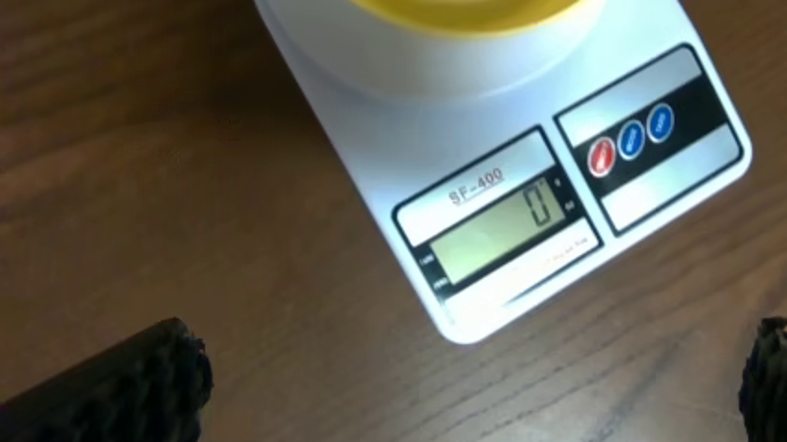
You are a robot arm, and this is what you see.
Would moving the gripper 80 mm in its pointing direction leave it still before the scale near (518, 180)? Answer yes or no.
yes
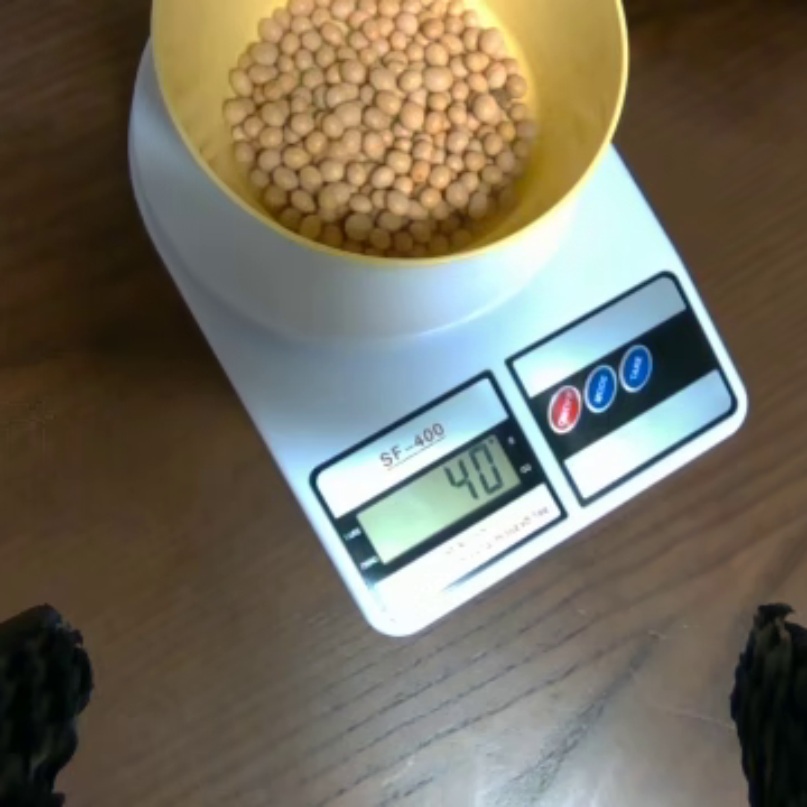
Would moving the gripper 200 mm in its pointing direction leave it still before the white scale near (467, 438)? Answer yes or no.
no
